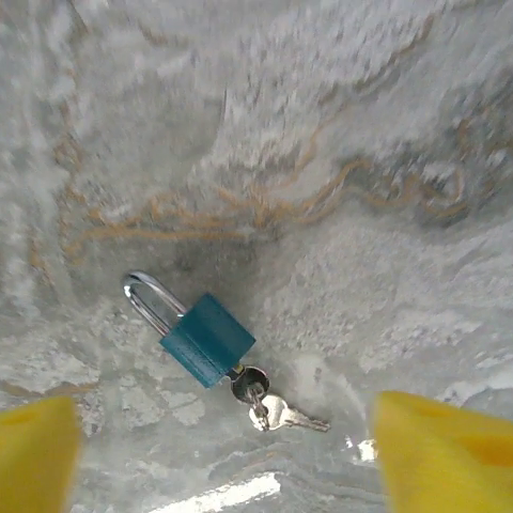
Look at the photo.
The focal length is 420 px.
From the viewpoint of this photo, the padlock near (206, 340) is 6in away.
